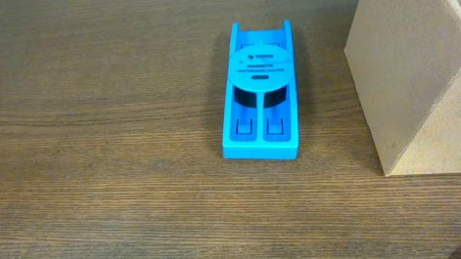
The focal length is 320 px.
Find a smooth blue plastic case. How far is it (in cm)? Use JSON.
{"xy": [261, 125], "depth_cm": 22.5}
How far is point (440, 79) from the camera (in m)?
0.150
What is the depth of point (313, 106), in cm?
25.4
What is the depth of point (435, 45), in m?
0.151
